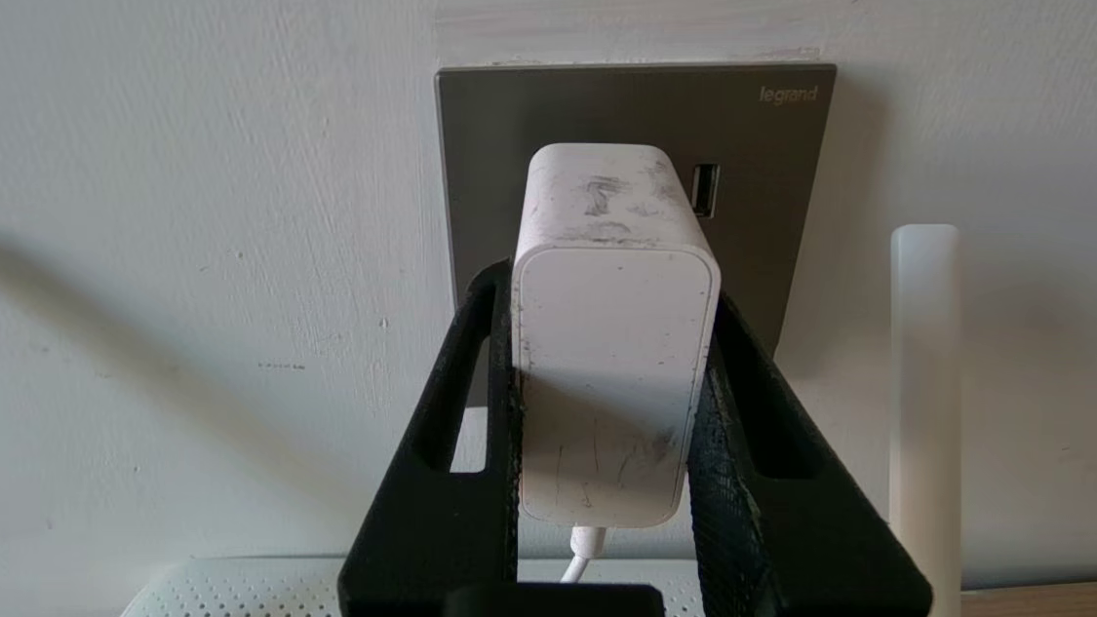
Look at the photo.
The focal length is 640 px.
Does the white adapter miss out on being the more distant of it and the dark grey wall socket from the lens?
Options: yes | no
yes
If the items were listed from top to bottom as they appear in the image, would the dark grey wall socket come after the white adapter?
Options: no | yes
no
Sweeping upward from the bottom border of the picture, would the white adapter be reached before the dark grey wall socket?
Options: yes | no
yes
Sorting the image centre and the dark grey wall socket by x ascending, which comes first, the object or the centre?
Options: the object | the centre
the centre
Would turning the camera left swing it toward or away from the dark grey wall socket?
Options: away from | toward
away from
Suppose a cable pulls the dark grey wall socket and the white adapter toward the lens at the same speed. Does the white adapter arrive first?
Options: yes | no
yes
